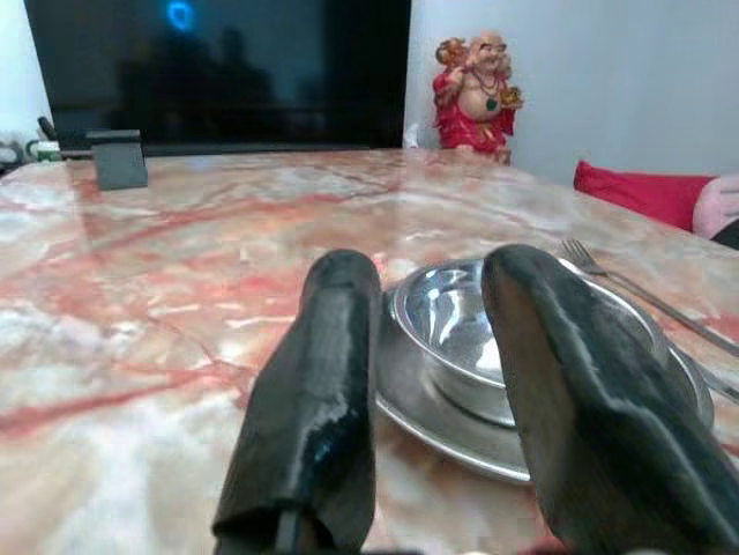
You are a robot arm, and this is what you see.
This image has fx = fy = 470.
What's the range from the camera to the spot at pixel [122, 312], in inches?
14 inches

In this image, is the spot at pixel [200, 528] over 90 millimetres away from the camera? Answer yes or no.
Yes

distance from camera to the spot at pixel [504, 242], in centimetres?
51 centimetres

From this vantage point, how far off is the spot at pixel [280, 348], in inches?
3 inches

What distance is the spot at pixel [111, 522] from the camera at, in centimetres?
20 centimetres

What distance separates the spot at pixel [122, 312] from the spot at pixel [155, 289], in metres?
0.04 metres

